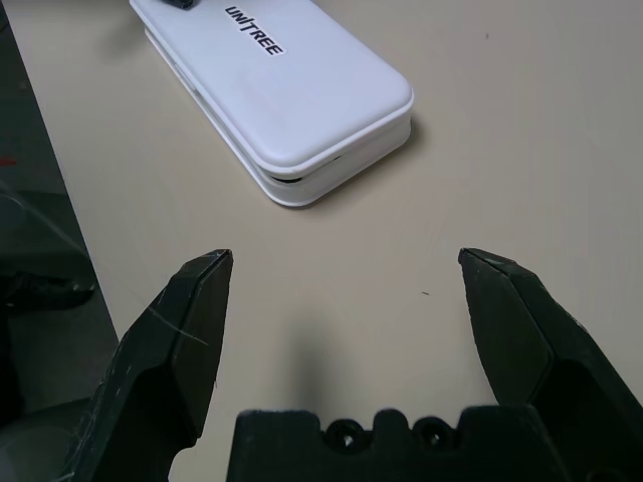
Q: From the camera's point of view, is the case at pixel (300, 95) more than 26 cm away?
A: Nope.
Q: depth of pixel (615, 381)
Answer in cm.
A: 7.1 cm.
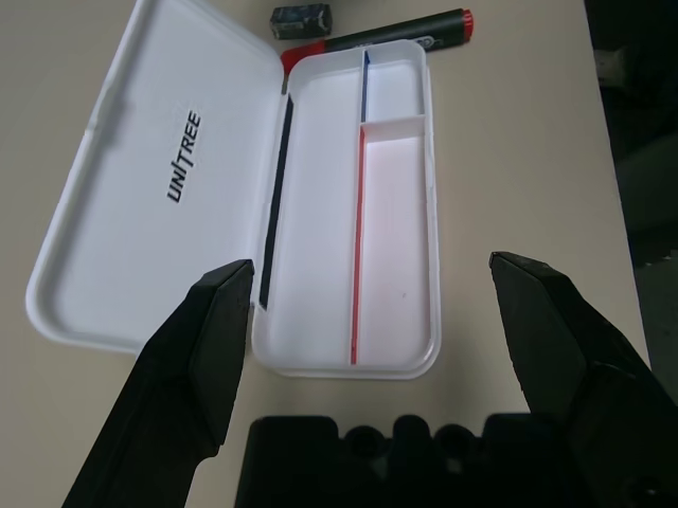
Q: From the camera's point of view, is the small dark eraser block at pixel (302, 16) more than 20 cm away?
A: Yep.
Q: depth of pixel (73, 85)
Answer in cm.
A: 32.8 cm.
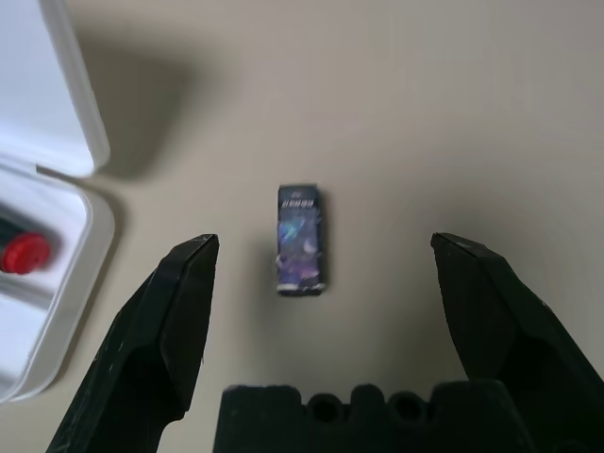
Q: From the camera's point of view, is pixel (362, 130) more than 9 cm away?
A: Yep.
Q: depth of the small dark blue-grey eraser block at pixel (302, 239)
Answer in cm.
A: 14.5 cm.
